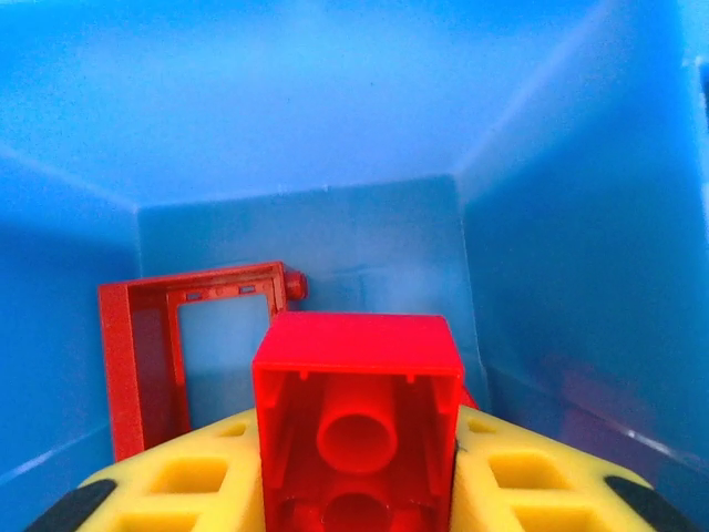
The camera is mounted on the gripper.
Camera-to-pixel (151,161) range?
12.2 centimeters.
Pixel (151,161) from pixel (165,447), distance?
8.2 centimeters.
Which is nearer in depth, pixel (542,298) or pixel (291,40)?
Pixel (291,40).
